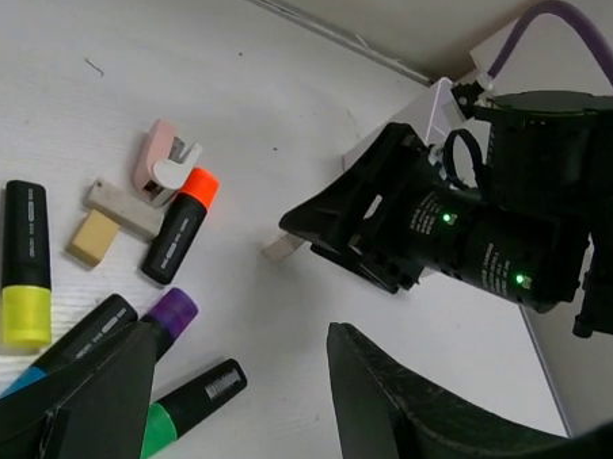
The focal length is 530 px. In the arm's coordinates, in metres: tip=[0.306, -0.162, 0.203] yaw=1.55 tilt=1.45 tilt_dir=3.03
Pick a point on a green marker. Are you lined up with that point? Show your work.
Green marker: pixel (191, 402)
Where the gripper would land, going straight down: (29, 452)
Gap right in the image ≈ 0.090 m
Gap up in the image ≈ 0.041 m
Image right, in the arm's axes = (cos(yaw), sin(yaw)) = (cos(1.55), sin(1.55)) = (0.021, 1.000)
Image up, in the arm's axes = (-sin(yaw), cos(yaw)) = (-1.000, 0.021)
Move = gap right · image right + gap up · image up = 0.090 · (0.021, 1.000) + 0.041 · (-1.000, 0.021) = (-0.039, 0.091) m
Target = tip + move = (0.306, -0.162) + (-0.039, 0.091) = (0.267, -0.071) m
Distance to move = √((-0.039)² + 0.091²) = 0.099 m
Lined up (within 0.02 m)? 0.099 ≥ 0.02, so no
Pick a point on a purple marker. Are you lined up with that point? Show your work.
Purple marker: pixel (172, 313)
Where the gripper would land, going straight down: (29, 452)
Gap right in the image ≈ 0.069 m
Gap up in the image ≈ 0.096 m
Image right, in the arm's axes = (cos(yaw), sin(yaw)) = (cos(1.55), sin(1.55)) = (0.021, 1.000)
Image up, in the arm's axes = (-sin(yaw), cos(yaw)) = (-1.000, 0.021)
Move = gap right · image right + gap up · image up = 0.069 · (0.021, 1.000) + 0.096 · (-1.000, 0.021) = (-0.095, 0.071) m
Target = tip + move = (0.306, -0.162) + (-0.095, 0.071) = (0.211, -0.091) m
Distance to move = √((-0.095)² + 0.071²) = 0.119 m
Lined up (within 0.02 m)? 0.119 ≥ 0.02, so no
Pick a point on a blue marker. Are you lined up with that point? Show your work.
Blue marker: pixel (113, 314)
Where the gripper would land, going straight down: (29, 452)
Gap right in the image ≈ 0.029 m
Gap up in the image ≈ 0.086 m
Image right, in the arm's axes = (cos(yaw), sin(yaw)) = (cos(1.55), sin(1.55)) = (0.021, 1.000)
Image up, in the arm's axes = (-sin(yaw), cos(yaw)) = (-1.000, 0.021)
Move = gap right · image right + gap up · image up = 0.029 · (0.021, 1.000) + 0.086 · (-1.000, 0.021) = (-0.085, 0.031) m
Target = tip + move = (0.306, -0.162) + (-0.085, 0.031) = (0.221, -0.131) m
Distance to move = √((-0.085)² + 0.031²) = 0.090 m
Lined up (within 0.02 m)? 0.090 ≥ 0.02, so no
